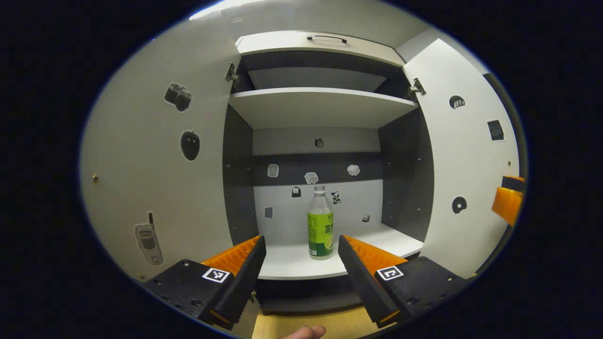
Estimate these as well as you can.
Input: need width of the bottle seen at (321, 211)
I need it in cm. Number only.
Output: 5.6
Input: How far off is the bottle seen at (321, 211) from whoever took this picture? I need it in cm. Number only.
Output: 31.5
